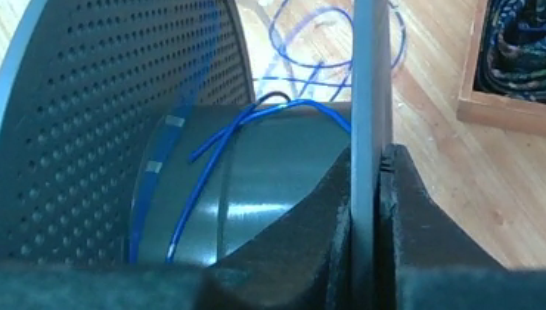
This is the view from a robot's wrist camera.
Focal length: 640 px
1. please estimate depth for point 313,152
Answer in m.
0.165 m from the camera.
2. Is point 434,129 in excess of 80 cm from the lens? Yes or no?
No.
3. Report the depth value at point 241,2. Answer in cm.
Estimated at 44.4 cm.
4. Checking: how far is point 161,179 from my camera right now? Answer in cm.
Depth: 17.1 cm.
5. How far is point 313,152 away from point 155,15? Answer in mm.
I get 56 mm.
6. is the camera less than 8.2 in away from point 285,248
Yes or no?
Yes.
